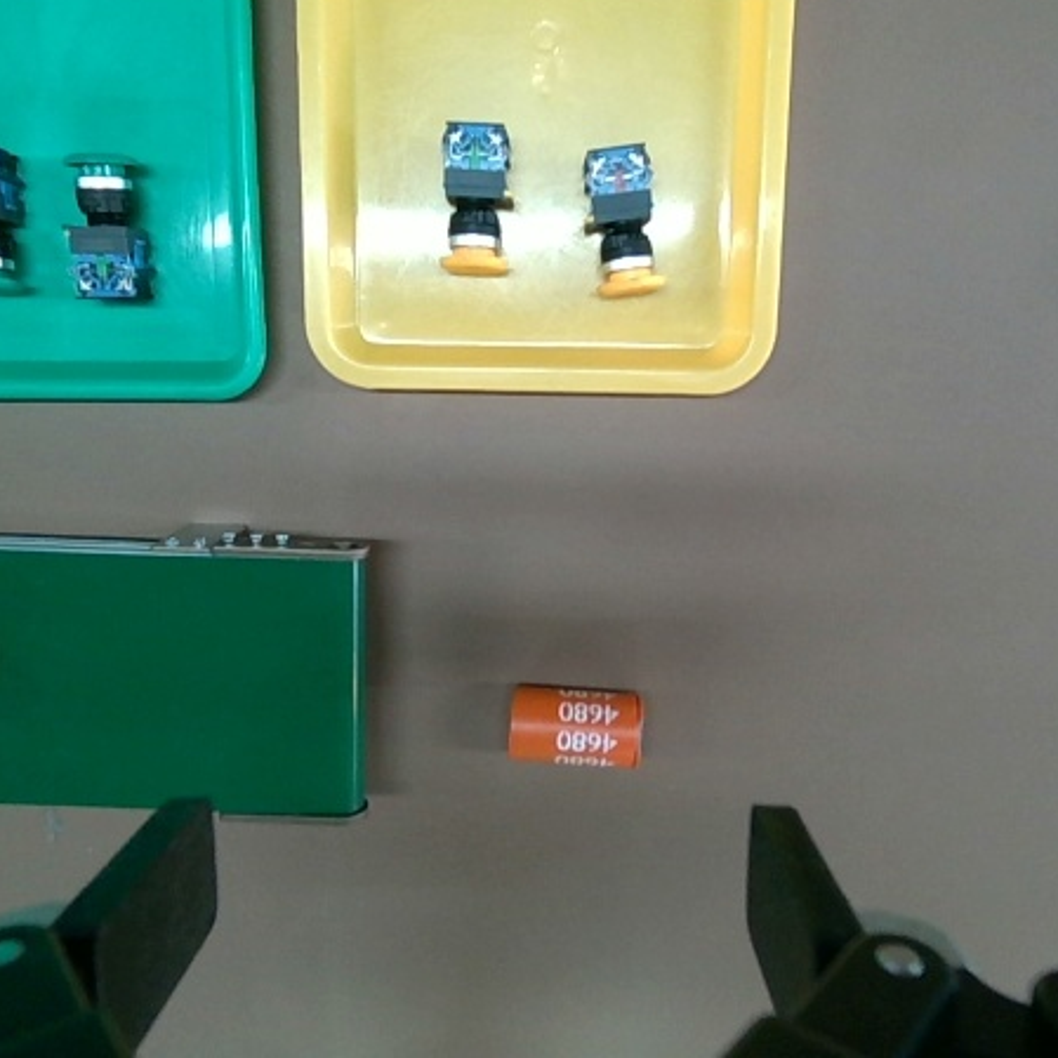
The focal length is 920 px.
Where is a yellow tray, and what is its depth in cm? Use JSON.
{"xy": [583, 38], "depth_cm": 51.0}
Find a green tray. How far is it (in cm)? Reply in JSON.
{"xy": [55, 43], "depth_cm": 50.8}
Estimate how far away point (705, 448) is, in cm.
55.1
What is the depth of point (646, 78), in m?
0.51
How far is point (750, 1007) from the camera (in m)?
0.62
